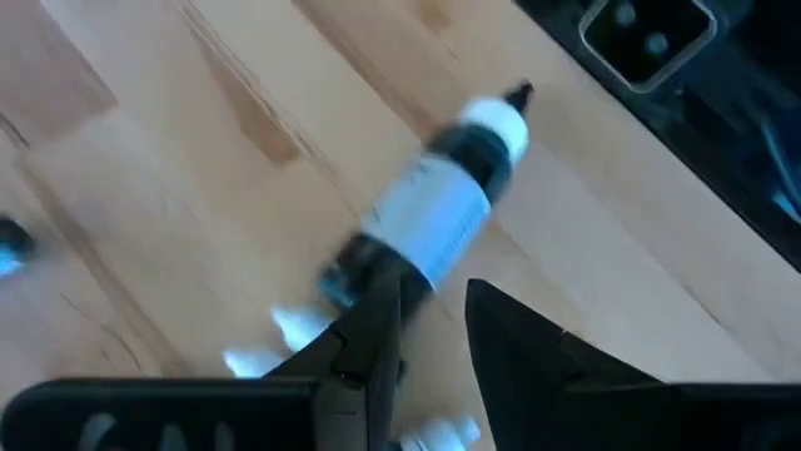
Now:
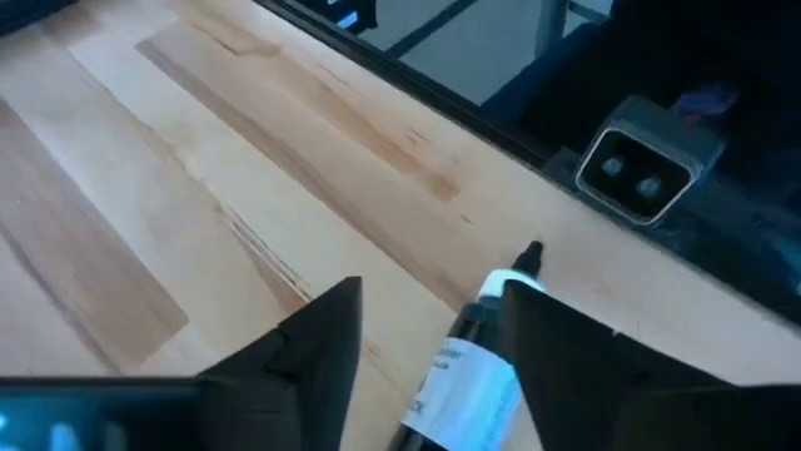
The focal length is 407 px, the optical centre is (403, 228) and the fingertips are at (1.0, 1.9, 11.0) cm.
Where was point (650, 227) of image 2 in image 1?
[644, 97]
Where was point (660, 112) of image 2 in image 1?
out of view
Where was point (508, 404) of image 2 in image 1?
[471, 226]
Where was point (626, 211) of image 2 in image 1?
[623, 74]
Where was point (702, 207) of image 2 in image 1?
[702, 78]
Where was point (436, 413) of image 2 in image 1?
[397, 221]
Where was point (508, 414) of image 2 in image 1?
[469, 235]
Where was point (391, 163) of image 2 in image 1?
out of view
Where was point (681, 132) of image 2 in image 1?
out of view
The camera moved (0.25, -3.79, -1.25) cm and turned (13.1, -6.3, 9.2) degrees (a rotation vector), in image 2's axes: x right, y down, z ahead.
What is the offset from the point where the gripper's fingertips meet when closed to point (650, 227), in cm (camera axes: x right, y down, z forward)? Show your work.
Match in image 1: (644, 97)
Lens distortion: small
Corrected for the turn = (644, 97) rotated by (-13.1, 6.3, -9.2) degrees = (675, 148)
Shift in y = 148 - 227 = -79 px
Pixels from centre = 148 - 228 = -80 px
Depth = (focal length × move down - pixels from centre × move ahead) / shift = (407 × (-3.79) - (-80) × (-1.25)) / (-79) = (-1542.53 - 100) / (-79) = -1642.53 / (-79) = 20.8 cm
Right of the camera ≈ 12.8 cm
Down from the camera ≈ -0.1 cm
From the fingertips = (right, down, depth) - fingertips = (12.8, -0.1, 20.8) - (1.0, 1.9, 11.0) = (11.8, -2.0, 9.8) cm
Between the fingers? no
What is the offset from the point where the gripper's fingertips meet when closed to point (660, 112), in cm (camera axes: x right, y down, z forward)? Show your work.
Match in image 1: out of view, so can't triangulate
Depth ≈ 18.1 cm
Right of the camera ≈ 11.6 cm
Down from the camera ≈ -5.3 cm
From the fingertips = (right, down, depth) - fingertips = (11.6, -5.3, 18.1) - (1.0, 1.9, 11.0) = (10.6, -7.2, 7.1) cm
Between the fingers? no
